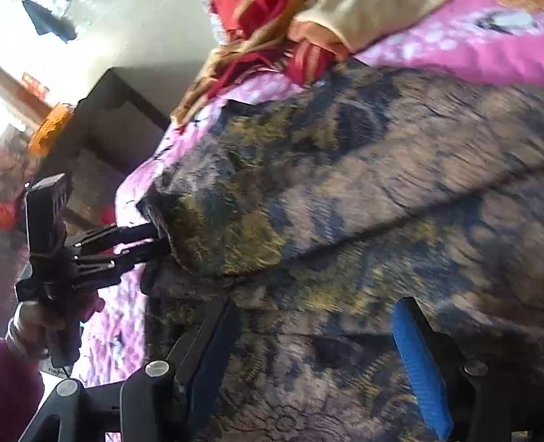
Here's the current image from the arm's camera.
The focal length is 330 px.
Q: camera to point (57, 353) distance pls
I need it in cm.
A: 28.7 centimeters
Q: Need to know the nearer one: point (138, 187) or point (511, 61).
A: point (511, 61)
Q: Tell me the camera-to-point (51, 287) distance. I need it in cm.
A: 26.7 centimeters
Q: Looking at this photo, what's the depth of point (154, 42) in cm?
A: 131.0 centimeters
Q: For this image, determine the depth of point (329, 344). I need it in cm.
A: 20.1 centimeters
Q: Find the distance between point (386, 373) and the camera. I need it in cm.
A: 16.6 centimeters
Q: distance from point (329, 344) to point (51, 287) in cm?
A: 26.8 centimeters
